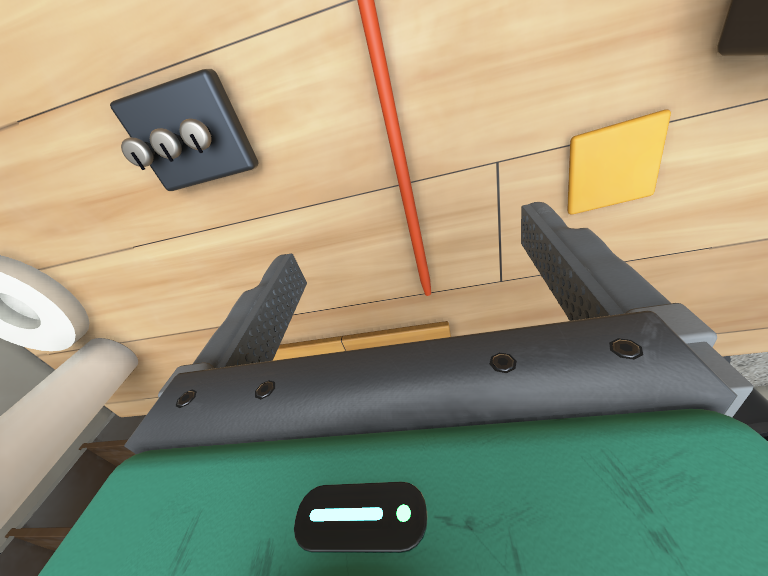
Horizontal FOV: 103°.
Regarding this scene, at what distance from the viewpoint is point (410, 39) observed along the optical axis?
23.4 cm

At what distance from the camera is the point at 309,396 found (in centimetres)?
6.3

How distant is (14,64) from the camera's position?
25.9cm

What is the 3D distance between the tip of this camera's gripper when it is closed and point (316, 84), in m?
0.195

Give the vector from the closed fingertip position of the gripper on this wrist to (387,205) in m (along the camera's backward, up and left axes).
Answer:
(-0.164, 0.066, 0.006)

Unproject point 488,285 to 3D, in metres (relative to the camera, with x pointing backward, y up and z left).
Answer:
(-0.368, 0.003, -0.127)

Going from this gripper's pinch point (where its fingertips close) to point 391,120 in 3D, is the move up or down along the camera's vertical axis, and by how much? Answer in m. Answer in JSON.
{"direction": "up", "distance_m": 0.122}

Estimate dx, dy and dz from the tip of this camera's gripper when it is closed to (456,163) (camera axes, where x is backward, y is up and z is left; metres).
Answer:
(-0.135, 0.098, -0.059)

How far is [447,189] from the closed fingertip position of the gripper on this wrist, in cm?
17.8

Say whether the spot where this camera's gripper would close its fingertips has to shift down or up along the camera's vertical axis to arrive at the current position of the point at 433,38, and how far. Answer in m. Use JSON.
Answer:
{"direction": "up", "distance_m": 0.172}

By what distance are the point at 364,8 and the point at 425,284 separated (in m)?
0.249

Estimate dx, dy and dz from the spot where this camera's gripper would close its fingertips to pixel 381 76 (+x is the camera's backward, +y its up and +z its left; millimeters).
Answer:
(-89, 147, 11)

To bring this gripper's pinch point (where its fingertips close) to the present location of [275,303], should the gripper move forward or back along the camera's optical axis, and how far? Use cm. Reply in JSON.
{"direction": "back", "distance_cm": 2.0}

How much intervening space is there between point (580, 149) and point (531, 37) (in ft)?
0.322

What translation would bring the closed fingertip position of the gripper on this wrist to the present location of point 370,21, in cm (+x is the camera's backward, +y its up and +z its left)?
(-6.9, 17.4, 1.9)

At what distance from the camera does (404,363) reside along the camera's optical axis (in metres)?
0.063

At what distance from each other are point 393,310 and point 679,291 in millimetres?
339

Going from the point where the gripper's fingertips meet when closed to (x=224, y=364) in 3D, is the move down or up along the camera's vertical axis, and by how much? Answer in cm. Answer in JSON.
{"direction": "down", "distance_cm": 4.5}

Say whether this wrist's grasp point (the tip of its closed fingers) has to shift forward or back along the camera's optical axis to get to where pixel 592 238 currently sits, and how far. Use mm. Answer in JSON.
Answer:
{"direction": "back", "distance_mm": 50}

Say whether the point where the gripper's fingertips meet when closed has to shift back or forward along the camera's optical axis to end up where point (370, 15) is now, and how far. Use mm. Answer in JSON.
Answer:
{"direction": "forward", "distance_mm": 68}
